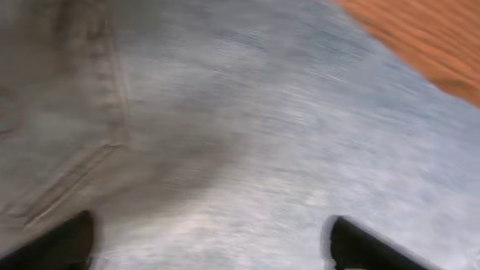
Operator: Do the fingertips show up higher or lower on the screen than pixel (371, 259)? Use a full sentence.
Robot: In the frame, the fingertips appear higher than pixel (371, 259).
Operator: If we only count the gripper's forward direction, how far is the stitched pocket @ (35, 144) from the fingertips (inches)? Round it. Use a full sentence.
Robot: Along the tool axis, the stitched pocket @ (35, 144) sits beyond the tool tip by 2 inches.
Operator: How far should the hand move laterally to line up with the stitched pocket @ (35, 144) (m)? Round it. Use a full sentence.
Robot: The lateral move that lines the hand up with the stitched pocket @ (35, 144) is 0.09 metres left.
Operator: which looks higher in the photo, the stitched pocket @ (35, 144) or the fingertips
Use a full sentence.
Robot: The stitched pocket @ (35, 144) is higher in the photo.
